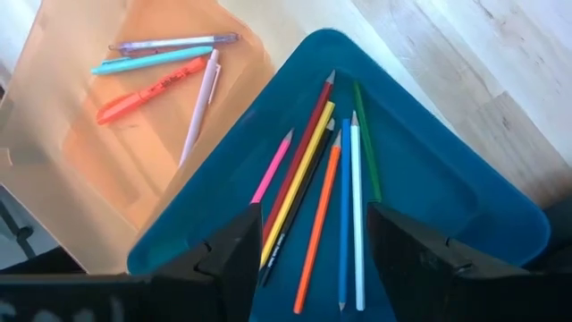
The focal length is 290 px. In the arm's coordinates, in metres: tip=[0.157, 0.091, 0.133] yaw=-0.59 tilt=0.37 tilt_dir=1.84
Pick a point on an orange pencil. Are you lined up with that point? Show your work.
Orange pencil: at (334, 155)
Going straight down, the gripper lands at: (346, 165)
Offset right in the image ≈ -0.010 m
Offset up in the image ≈ 0.009 m
Image right, in the arm's axes = (cos(yaw), sin(yaw)) = (cos(-0.59), sin(-0.59)) = (0.831, -0.556)
Image up, in the arm's axes = (-sin(yaw), cos(yaw)) = (0.556, 0.831)
Move = offset right × image right + offset up × image up = -0.010 × (0.831, -0.556) + 0.009 × (0.556, 0.831) = (-0.003, 0.013) m
Goal = tip + move = (0.157, 0.091) + (-0.003, 0.013) = (0.154, 0.104) m
Length of the move = √((-0.003)² + 0.013²) = 0.013 m
Lined up (within 0.02 m)? 0.013 < 0.02, so yes
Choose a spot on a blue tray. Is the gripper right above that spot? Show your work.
Blue tray: at (443, 187)
Going straight down, the gripper lands at: (346, 165)
Offset right in the image ≈ 0.076 m
Offset up in the image ≈ -0.015 m
Image right, in the arm's axes = (cos(yaw), sin(yaw)) = (cos(-0.59), sin(-0.59)) = (0.831, -0.556)
Image up, in the arm's axes = (-sin(yaw), cos(yaw)) = (0.556, 0.831)
Move = offset right × image right + offset up × image up = 0.076 × (0.831, -0.556) + (-0.015) × (0.556, 0.831) = (0.055, -0.055) m
Goal = tip + move = (0.157, 0.091) + (0.055, -0.055) = (0.212, 0.036) m
Length of the move = √(0.055² + (-0.055)²) = 0.078 m
Lined up (within 0.02 m)? 0.078 ≥ 0.02, so no
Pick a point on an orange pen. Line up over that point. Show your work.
Orange pen: at (128, 102)
Going straight down, the gripper lands at: (346, 165)
Offset right in the image ≈ -0.224 m
Offset up in the image ≈ 0.058 m
Image right, in the arm's axes = (cos(yaw), sin(yaw)) = (cos(-0.59), sin(-0.59)) = (0.831, -0.556)
Image up, in the arm's axes = (-sin(yaw), cos(yaw)) = (0.556, 0.831)
Move = offset right × image right + offset up × image up = -0.224 × (0.831, -0.556) + 0.058 × (0.556, 0.831) = (-0.154, 0.173) m
Goal = tip + move = (0.157, 0.091) + (-0.154, 0.173) = (0.003, 0.264) m
Length of the move = √((-0.154)² + 0.173²) = 0.232 m
Lined up to begin with (within 0.02 m)? 0.232 ≥ 0.02, so no
